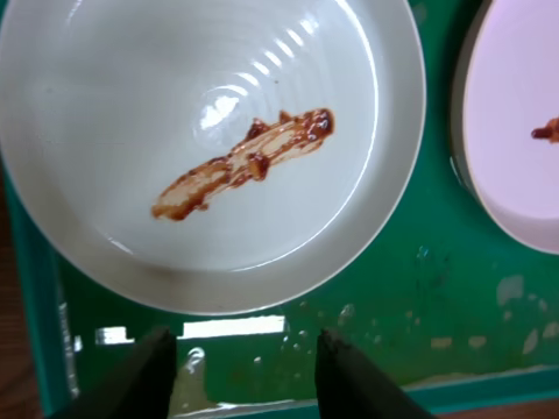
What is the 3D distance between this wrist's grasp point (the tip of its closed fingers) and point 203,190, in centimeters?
10.4

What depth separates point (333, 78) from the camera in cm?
18.6

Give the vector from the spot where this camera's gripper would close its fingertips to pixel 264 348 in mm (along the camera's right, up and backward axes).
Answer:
(0, -50, -132)

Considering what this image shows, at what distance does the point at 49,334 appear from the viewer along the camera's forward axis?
180 millimetres

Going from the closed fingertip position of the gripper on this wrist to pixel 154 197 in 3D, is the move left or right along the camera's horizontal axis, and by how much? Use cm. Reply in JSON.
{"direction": "left", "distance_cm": 5.1}

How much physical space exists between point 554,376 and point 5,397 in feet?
1.210

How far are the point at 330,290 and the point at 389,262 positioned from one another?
4.0cm

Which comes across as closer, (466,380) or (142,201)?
(142,201)

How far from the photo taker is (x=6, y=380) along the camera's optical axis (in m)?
0.190

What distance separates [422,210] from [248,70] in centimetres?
12.9

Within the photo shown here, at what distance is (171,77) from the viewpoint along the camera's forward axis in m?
0.167

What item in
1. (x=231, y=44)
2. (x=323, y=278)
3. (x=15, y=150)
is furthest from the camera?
(x=323, y=278)

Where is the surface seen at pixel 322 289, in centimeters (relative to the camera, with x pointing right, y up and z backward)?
(2.5, -4.7, -22.7)

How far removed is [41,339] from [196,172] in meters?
0.113

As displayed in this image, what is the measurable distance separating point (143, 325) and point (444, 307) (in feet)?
0.619

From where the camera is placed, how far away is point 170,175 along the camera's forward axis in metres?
0.179

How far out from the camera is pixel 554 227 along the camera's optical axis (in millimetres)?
253

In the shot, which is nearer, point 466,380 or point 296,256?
point 296,256

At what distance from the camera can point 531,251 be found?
10.34 inches

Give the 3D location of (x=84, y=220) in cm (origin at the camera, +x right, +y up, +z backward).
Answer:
(-9.1, -0.5, -17.0)

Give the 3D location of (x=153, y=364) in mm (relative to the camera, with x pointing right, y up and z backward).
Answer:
(-25, -30, -71)

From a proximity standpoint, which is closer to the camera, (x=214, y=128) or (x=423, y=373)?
(x=214, y=128)

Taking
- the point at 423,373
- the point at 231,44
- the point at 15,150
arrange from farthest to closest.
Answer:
the point at 423,373 → the point at 231,44 → the point at 15,150

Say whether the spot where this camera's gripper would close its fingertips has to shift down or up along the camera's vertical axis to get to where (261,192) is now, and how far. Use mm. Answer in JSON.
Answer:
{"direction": "up", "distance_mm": 43}

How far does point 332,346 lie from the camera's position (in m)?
0.083

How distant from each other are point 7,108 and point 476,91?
0.227 m

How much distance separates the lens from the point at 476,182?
23.0 centimetres
